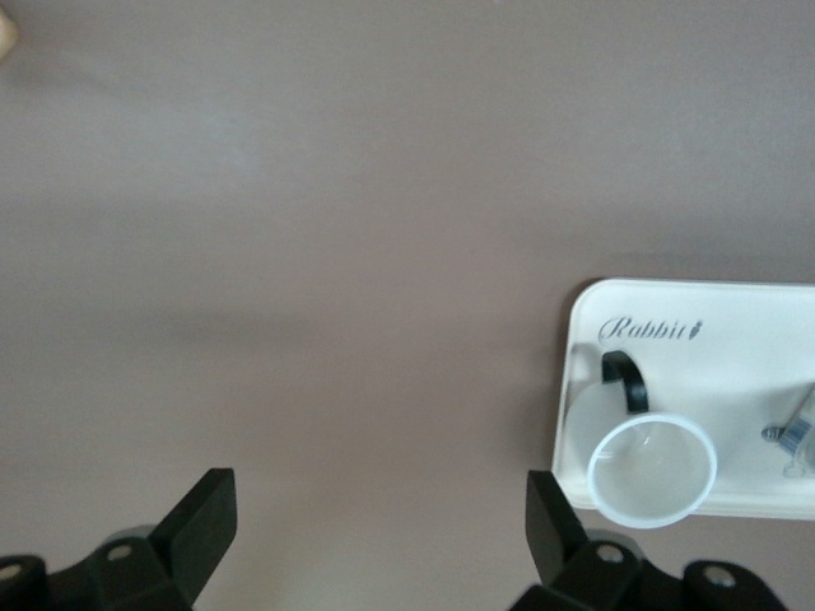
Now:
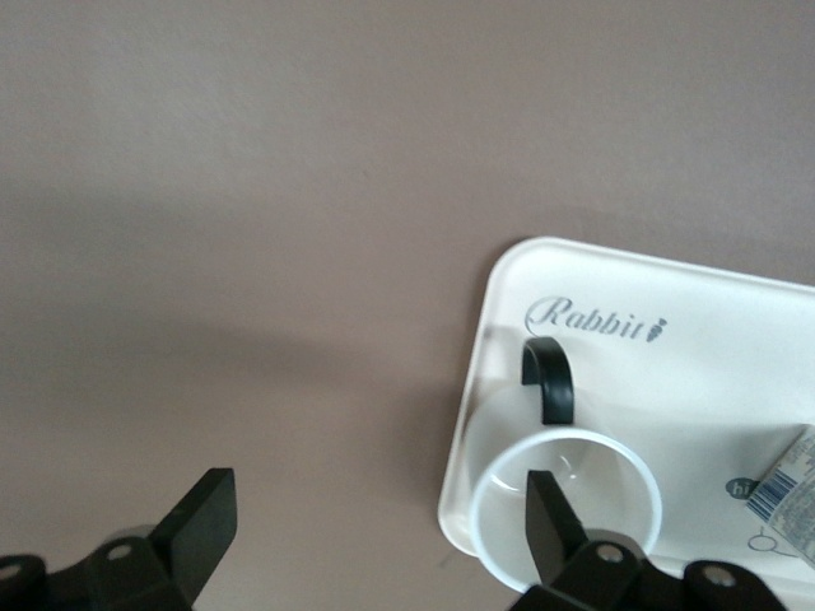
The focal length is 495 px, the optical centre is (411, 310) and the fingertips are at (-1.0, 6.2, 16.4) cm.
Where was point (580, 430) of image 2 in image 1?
[653, 415]
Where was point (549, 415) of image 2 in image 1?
[631, 407]
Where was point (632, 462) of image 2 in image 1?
[690, 431]
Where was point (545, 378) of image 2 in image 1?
[625, 383]
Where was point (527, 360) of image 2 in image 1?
[607, 369]
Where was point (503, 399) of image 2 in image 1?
[591, 395]
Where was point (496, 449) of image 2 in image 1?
[596, 434]
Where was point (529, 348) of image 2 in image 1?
[607, 360]
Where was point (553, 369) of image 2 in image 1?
[628, 375]
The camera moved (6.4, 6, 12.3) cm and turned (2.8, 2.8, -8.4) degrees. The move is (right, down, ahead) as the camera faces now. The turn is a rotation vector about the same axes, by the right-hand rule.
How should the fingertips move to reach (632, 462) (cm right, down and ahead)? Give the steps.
In image 1: (690, 431)
Lens distortion: small, but there's too little parallax to triangulate reliably
Estimated depth ~ 24.7 cm
Right of the camera = (x - centre x) * depth / focal length = (632 - 411) * 24.7 / 495 = 11.0 cm
Down from the camera = (y - centre y) * depth / focal length = (462 - 310) * 24.7 / 495 = 7.6 cm
Offset = (right, down, depth) - fingertips = (11.0, 7.6, 24.7) - (-1.0, 6.2, 16.4) = (12.0, 1.4, 8.3) cm
Would the fingertips close on that exact spot? no
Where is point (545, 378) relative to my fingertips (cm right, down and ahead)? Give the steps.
In image 1: (625, 383)
Lens distortion: small
Without the rotation = (625, 383) rotated by (-2.8, -2.8, 8.4) degrees = (584, 435)
Disparity in y = 435 - 378 = 57 px
Pixels from centre = 435 - 310 = 125 px
Depth = (focal length * move down - pixels from centre * move ahead) / disparity = (495 * 6 - 125 * 12.3) / 57 = (2970 - 1537.5) / 57 = 1432.5 / 57 = 25.1 cm
Right of the camera = (x - centre x) * depth / focal length = (545 - 411) * 25.1 / 495 = 6.8 cm
Down from the camera = (y - centre y) * depth / focal length = (378 - 310) * 25.1 / 495 = 3.4 cm
Offset = (right, down, depth) - fingertips = (6.8, 3.4, 25.1) - (-1.0, 6.2, 16.4) = (7.8, -2.8, 8.7) cm
Would the fingertips close on that exact spot? no
